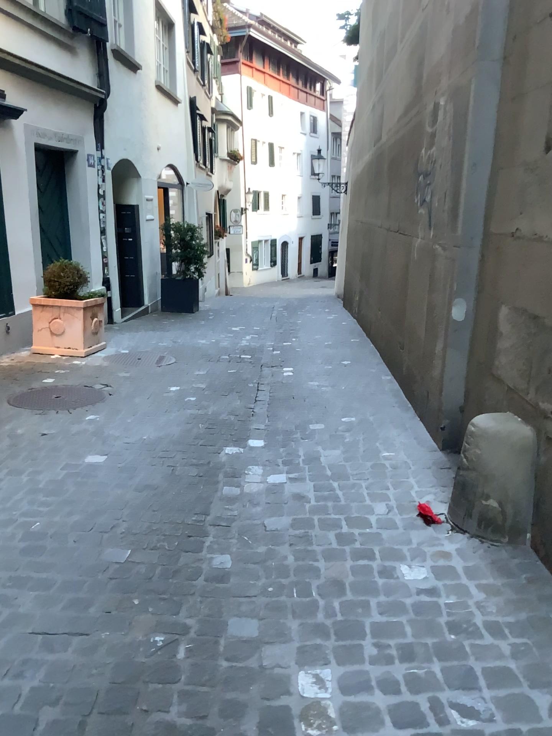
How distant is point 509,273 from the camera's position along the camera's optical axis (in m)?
2.78

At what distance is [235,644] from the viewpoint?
6.07ft

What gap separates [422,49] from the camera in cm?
430

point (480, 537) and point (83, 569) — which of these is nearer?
point (83, 569)

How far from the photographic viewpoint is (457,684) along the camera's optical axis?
1682 millimetres

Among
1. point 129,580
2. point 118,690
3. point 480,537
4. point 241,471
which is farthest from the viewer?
point 241,471

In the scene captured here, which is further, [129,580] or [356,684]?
[129,580]

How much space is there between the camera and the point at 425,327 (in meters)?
4.01

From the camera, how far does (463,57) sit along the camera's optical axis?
3158 mm

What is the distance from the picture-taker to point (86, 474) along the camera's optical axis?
10.1 feet

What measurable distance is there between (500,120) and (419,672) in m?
2.37

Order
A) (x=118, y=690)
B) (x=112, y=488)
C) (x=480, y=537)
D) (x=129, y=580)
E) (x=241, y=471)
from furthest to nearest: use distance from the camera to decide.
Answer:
(x=241, y=471), (x=112, y=488), (x=480, y=537), (x=129, y=580), (x=118, y=690)

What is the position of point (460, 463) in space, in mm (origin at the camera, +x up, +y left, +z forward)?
(-445, -800, 2637)

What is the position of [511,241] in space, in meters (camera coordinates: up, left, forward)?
(0.54, -1.07, 2.76)

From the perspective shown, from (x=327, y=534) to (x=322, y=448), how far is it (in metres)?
1.04

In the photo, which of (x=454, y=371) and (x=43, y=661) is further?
(x=454, y=371)

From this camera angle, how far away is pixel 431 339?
3.84 m

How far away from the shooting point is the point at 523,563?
2.31m

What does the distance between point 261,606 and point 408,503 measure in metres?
1.02

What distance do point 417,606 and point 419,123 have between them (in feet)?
11.3

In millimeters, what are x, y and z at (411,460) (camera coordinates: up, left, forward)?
(-547, -745, 3334)

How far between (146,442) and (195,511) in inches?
37.8

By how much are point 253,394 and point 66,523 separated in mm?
2351
